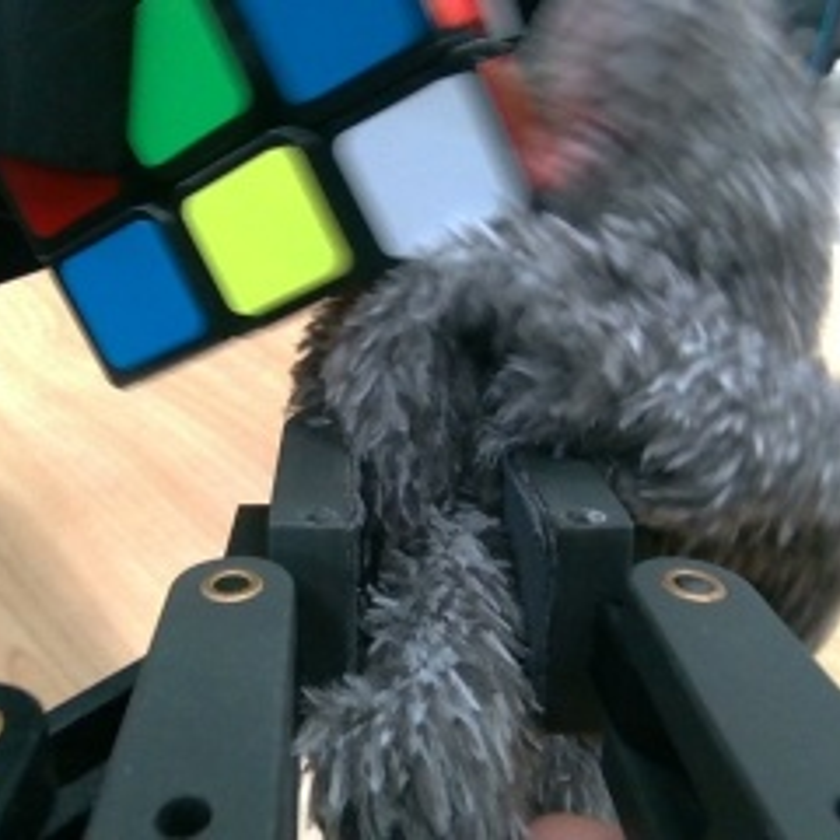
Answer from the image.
Prompt: So how far away from us is the cube in this picture, in centimeters? No need to be exact.
Response: 8 cm

Prompt: Roughly how far is the cube at (264, 194) from the grey fuzzy cloth at (645, 369) in the actual scene, in centimeters? No need to be exact.
Response: 6 cm

